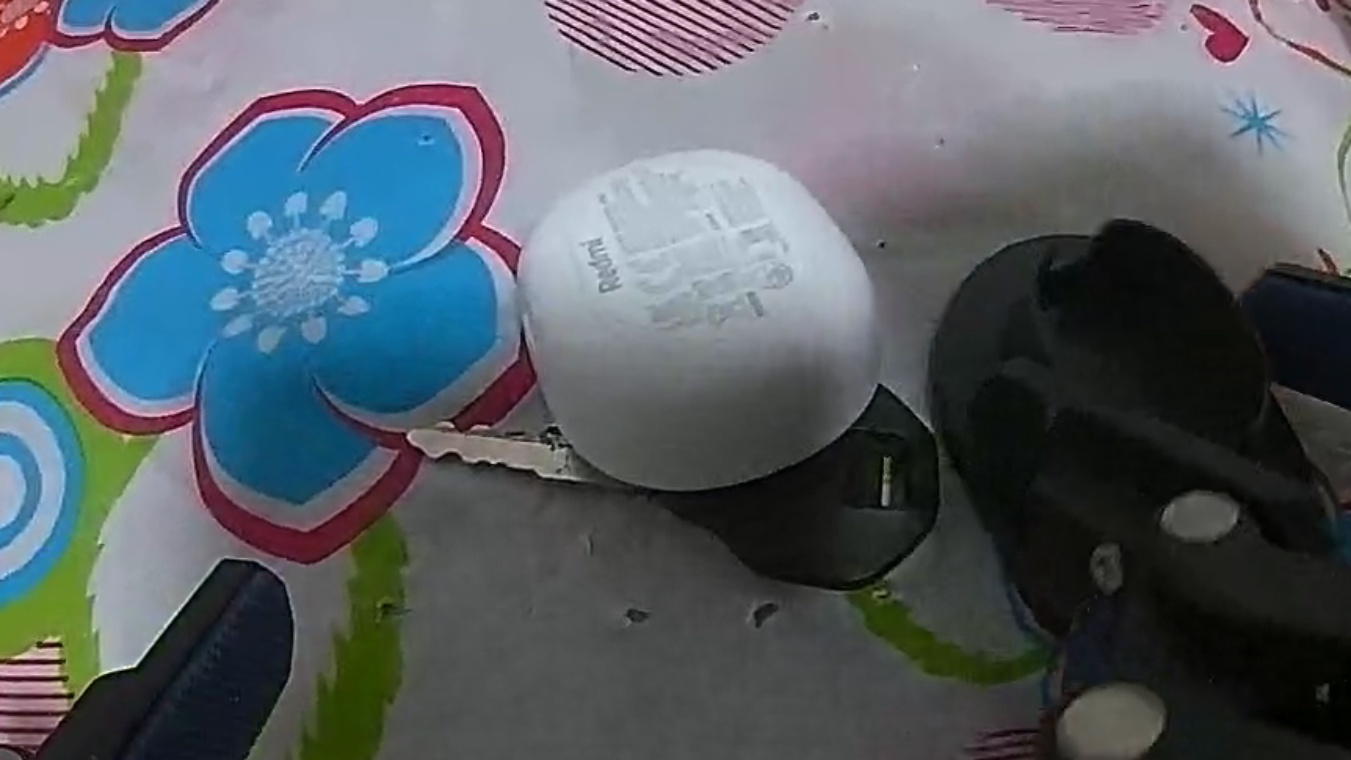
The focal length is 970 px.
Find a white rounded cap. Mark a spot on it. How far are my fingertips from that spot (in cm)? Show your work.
Where the fingertips would meet: at (672, 550), depth ≈ 13.1 cm
White rounded cap: at (702, 339), depth ≈ 11.5 cm
Ahead = object depth − fingertip depth = 11.5 − 13.1 = -1.6 cm
Right of the fingertips ≈ 0.4 cm
Down from the fingertips ≈ -3.0 cm
Straight-line distance = √(ahead² + right² + down²) = √((-1.6)² + 0.4² + (-3.0)²) = 3.4 cm
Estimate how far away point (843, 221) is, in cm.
15.6
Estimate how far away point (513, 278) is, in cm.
15.2
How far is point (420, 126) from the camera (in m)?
0.172
